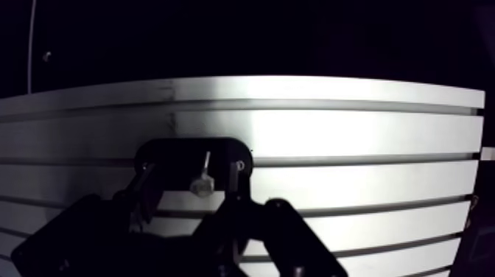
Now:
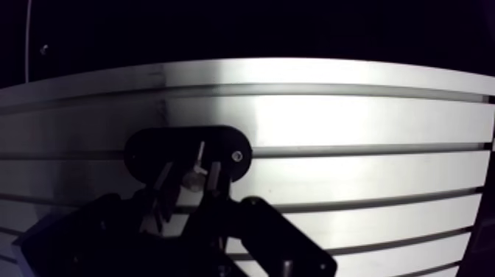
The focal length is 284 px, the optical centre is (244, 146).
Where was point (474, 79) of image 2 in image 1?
[463, 94]
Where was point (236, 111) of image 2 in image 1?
[240, 124]
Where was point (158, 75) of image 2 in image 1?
[167, 90]
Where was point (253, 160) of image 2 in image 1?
[254, 169]
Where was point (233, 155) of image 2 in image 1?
[236, 164]
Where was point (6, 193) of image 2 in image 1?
[15, 196]
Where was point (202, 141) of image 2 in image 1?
[208, 152]
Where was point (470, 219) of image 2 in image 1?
[459, 225]
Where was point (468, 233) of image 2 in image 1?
[458, 239]
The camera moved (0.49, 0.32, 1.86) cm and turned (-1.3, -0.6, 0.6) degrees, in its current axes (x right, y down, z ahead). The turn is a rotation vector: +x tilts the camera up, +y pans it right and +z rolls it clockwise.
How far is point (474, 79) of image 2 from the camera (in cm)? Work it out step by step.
Same point in image 1: (463, 94)
Lens distortion: too large to triangulate
Estimated depth: about 20.3 cm
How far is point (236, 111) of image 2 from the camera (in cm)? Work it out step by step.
Same point in image 1: (240, 124)
Lens distortion: small
Without the rotation = (240, 124) rotated by (1.3, 0.6, -0.6) degrees = (243, 118)
Disparity in x = 243 - 236 = 7 px, too small to triangulate
Estimated depth: about 21.6 cm
